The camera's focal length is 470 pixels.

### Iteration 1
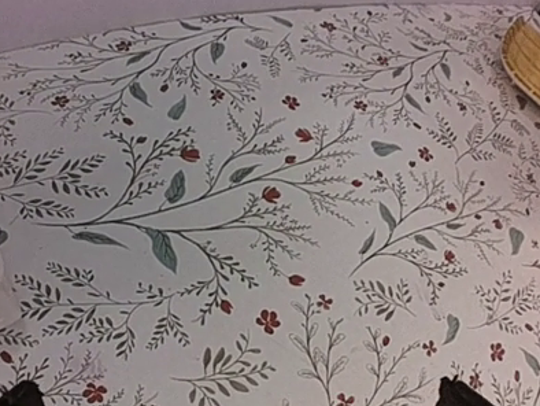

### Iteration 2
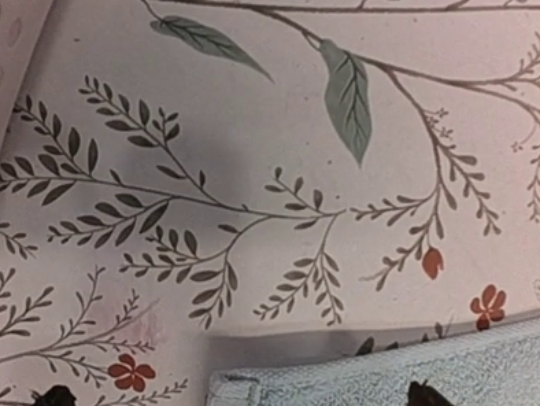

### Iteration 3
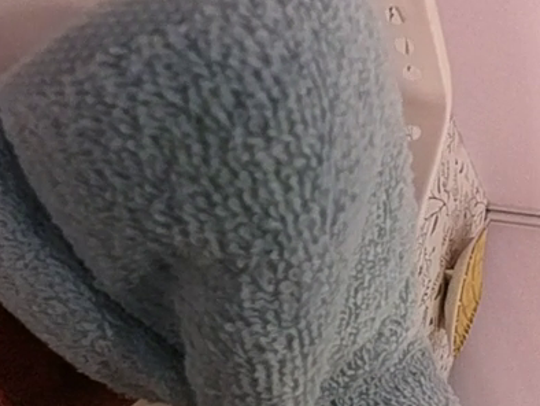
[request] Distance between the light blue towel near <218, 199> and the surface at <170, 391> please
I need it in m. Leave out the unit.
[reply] 0.036
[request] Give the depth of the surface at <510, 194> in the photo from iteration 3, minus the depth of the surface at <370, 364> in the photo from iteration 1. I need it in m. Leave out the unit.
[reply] 0.426
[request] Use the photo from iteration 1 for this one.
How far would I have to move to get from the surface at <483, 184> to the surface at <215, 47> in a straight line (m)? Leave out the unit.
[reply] 0.305
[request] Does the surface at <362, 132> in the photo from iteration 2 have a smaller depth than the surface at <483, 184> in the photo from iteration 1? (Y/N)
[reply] Y
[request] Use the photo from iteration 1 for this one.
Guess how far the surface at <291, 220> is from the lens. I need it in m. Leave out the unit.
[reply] 0.369
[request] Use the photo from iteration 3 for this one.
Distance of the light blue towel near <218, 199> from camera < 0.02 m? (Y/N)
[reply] N
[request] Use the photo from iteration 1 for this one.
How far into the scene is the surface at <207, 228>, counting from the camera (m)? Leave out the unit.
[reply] 0.347
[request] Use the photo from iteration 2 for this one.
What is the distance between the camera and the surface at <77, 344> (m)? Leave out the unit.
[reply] 0.141
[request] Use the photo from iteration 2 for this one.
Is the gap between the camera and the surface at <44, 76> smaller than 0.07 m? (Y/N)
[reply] N
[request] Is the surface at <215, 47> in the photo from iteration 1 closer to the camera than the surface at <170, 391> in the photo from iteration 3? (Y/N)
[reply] N
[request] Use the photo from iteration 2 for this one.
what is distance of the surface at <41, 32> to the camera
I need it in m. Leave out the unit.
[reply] 0.133
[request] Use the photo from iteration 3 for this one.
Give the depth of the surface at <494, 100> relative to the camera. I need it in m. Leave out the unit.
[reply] 0.453
